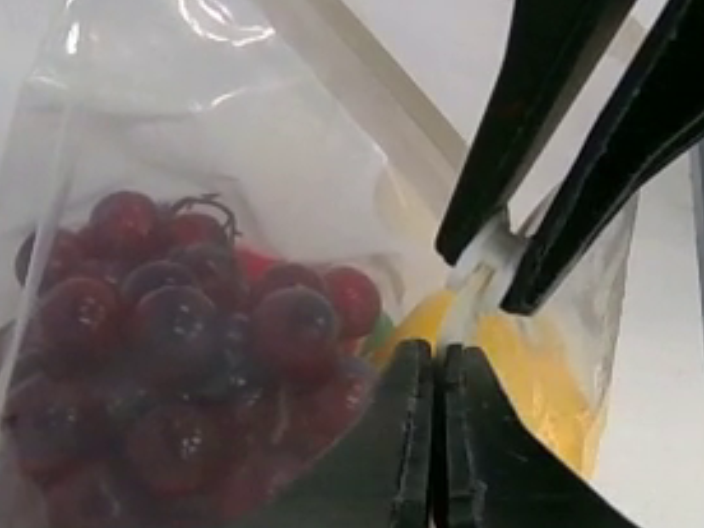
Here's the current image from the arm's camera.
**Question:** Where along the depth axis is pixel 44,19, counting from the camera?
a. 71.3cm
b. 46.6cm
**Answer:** b

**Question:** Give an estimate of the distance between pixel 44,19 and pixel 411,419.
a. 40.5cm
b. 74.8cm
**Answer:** a

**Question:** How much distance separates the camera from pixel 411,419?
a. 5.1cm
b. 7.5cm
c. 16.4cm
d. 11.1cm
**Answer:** d

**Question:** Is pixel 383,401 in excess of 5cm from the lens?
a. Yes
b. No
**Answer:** a

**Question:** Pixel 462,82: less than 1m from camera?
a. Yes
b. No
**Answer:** a

